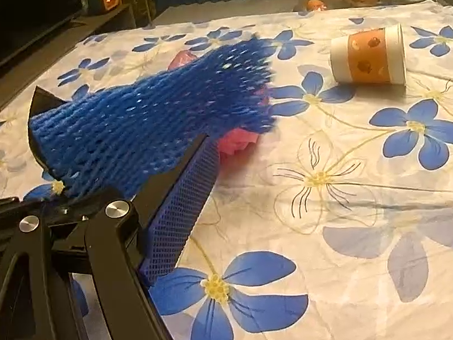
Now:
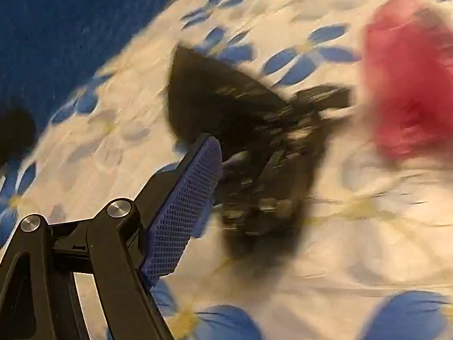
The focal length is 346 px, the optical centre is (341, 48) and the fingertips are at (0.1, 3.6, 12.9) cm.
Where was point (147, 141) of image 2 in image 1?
[24, 171]
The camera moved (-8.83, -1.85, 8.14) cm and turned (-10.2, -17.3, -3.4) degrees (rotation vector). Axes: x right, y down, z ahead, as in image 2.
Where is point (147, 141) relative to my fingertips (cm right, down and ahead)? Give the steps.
Same point in image 1: (24, 171)
Lens distortion: too large to triangulate
Depth by eye ≈ 26.1 cm
Right of the camera ≈ -17.0 cm
Down from the camera ≈ 8.2 cm
From the fingertips = (right, down, depth) − fingertips = (-17.0, 8.2, 26.1) − (0.1, 3.6, 12.9) = (-17.1, 4.6, 13.2) cm
If I closed now, would that point be between the fingertips? no
